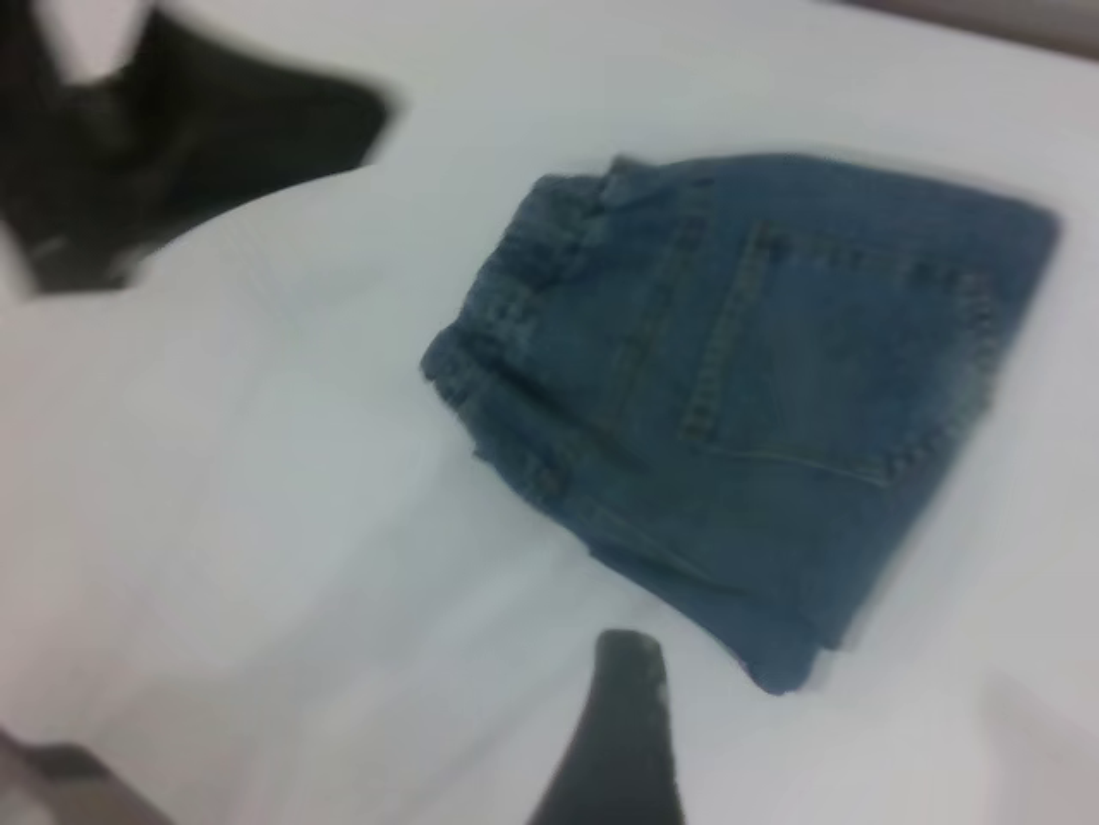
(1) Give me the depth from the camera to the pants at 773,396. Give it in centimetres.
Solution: 53.4 centimetres.
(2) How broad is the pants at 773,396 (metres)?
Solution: 0.292 metres.
